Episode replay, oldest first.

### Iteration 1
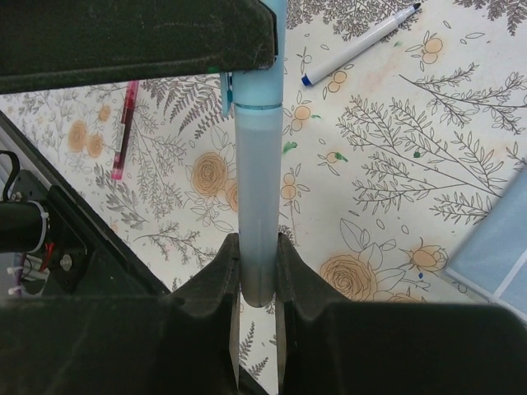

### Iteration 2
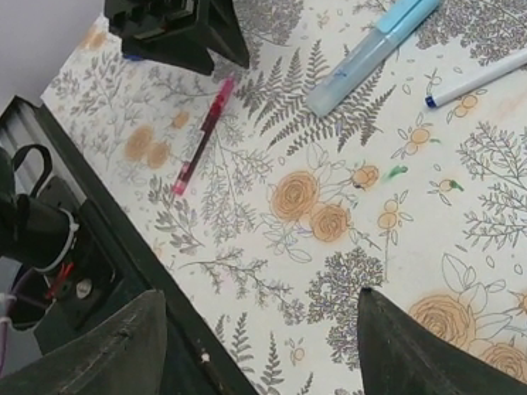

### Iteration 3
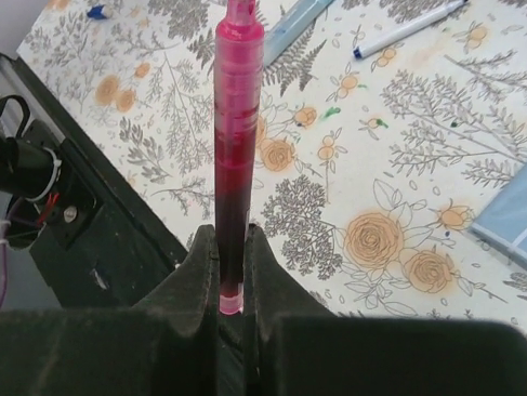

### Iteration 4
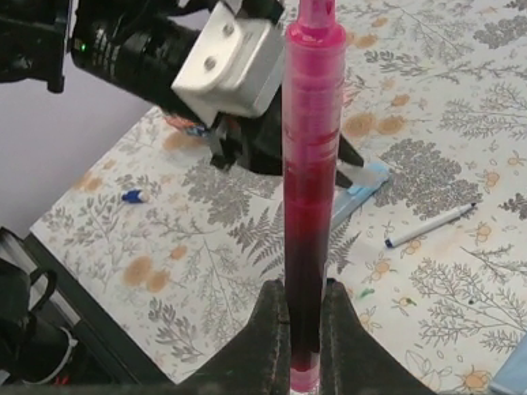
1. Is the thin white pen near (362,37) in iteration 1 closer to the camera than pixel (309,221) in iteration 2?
Yep
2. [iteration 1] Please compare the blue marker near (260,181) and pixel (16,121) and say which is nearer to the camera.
The blue marker near (260,181)
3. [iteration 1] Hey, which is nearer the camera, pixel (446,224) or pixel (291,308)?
Pixel (291,308)
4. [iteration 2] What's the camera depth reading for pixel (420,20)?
0.399 metres
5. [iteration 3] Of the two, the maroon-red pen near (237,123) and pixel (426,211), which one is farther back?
Pixel (426,211)
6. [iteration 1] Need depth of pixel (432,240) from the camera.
0.197 metres
